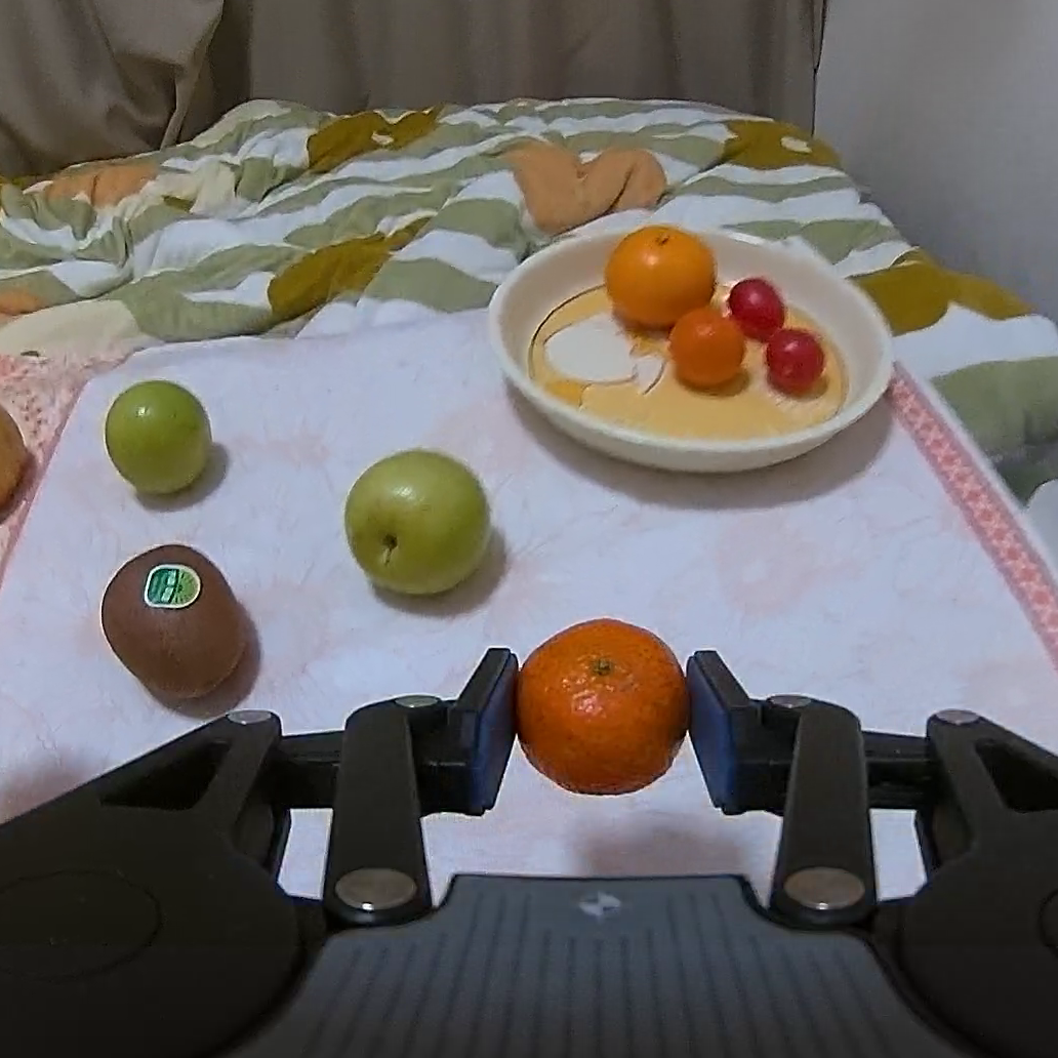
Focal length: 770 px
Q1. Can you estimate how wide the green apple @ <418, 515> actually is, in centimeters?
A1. approx. 5.3 cm

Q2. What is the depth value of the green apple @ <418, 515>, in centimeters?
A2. approx. 26.4 cm

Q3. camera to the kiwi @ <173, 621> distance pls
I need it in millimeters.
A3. approx. 234 mm

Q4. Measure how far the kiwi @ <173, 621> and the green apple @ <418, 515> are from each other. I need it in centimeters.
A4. approx. 9.7 cm

